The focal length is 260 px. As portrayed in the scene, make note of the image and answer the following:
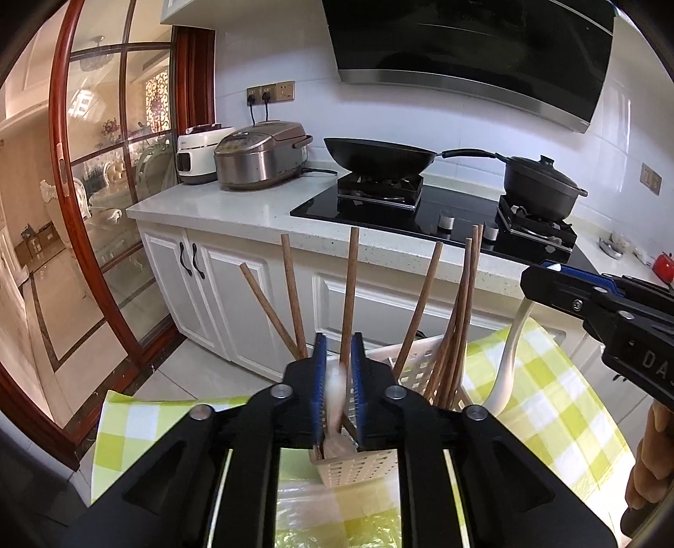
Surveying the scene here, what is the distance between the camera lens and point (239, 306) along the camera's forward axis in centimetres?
77.4

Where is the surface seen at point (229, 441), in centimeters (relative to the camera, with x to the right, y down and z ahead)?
(-3.3, 4.9, 6.2)

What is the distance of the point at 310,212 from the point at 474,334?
457mm

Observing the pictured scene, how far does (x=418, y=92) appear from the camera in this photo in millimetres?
722

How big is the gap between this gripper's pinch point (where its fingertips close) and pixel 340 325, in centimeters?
51.3

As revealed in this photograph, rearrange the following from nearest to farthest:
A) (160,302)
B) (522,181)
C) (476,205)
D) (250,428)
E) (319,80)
(250,428), (522,181), (476,205), (319,80), (160,302)

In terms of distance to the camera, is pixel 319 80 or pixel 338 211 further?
pixel 319 80

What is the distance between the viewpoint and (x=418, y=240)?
0.481 m

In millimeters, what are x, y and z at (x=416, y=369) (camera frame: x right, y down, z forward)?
(71, 83, 221)

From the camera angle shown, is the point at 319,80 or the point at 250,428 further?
the point at 319,80

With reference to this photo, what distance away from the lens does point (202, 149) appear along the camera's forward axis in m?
0.824

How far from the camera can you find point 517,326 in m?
0.124

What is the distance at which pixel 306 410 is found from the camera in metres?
0.073

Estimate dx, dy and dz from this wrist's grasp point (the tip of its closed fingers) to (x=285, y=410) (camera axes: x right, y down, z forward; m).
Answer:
(-0.017, 0.007, -0.058)

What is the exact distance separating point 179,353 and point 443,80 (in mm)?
1661

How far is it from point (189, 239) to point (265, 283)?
29.3cm

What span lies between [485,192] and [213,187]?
100.6 centimetres

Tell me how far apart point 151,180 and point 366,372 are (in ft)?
4.531

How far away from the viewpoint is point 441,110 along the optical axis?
72.9 centimetres

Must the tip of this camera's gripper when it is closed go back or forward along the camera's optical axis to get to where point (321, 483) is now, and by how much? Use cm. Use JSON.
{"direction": "forward", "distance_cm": 8.5}

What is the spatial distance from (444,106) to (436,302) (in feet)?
2.336

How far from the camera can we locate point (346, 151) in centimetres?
57.4

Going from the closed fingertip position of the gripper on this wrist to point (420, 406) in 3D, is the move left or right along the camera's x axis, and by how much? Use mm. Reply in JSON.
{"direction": "right", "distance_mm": 25}

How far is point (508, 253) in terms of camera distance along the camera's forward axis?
45.0 cm

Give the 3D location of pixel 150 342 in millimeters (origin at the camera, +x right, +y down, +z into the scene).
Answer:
(-1012, 342, 1090)

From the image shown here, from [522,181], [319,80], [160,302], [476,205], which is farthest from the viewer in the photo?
[160,302]
